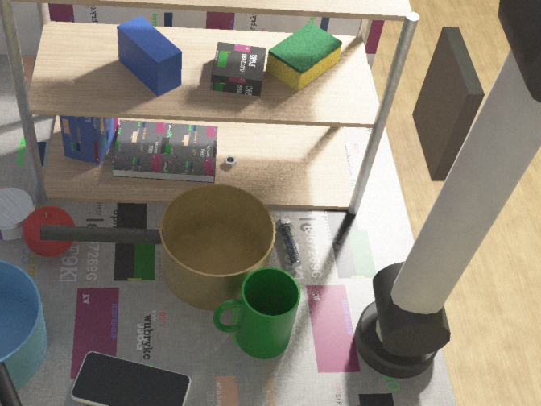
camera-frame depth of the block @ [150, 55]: 1082 mm
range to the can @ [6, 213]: 1167 mm
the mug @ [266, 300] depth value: 1120 mm
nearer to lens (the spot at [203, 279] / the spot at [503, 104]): The spot at [503, 104]
